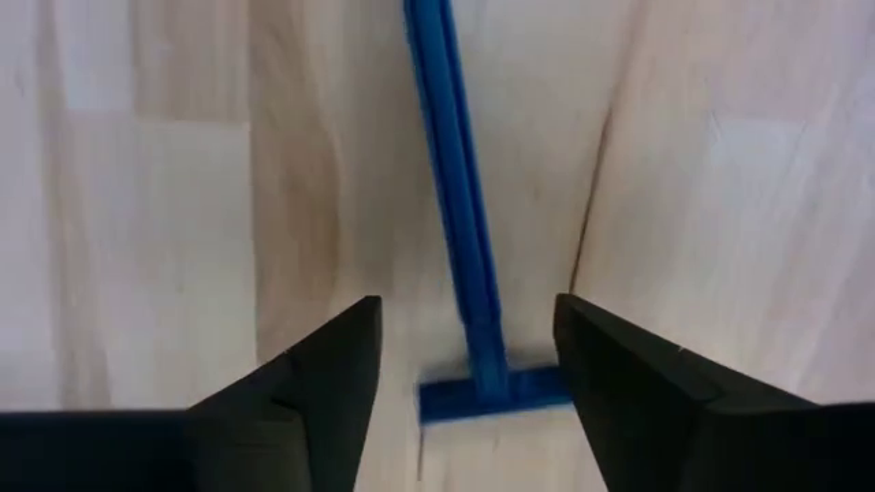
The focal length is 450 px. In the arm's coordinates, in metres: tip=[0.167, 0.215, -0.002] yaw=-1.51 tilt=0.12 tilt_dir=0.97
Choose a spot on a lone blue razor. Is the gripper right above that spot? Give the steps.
Lone blue razor: pixel (458, 234)
Where the gripper would land: (478, 322)
Error right in the image: about -0.006 m
Error up in the image: about 0.023 m
Image right, in the arm's axes = (cos(yaw), sin(yaw)) = (cos(-1.51), sin(-1.51)) = (0.061, -0.998)
Image up, in the arm's axes = (-sin(yaw), cos(yaw)) = (0.998, 0.061)
Move = error right * image right + error up * image up = -0.006 * (0.061, -0.998) + 0.023 * (0.998, 0.061) = (0.023, 0.007) m
New position = tip + move = (0.167, 0.215) + (0.023, 0.007) = (0.190, 0.222) m
Distance to move = sqrt(0.023^2 + 0.007^2) = 0.024 m
Lined up (within 0.02 m)? 0.024 >= 0.02, so no
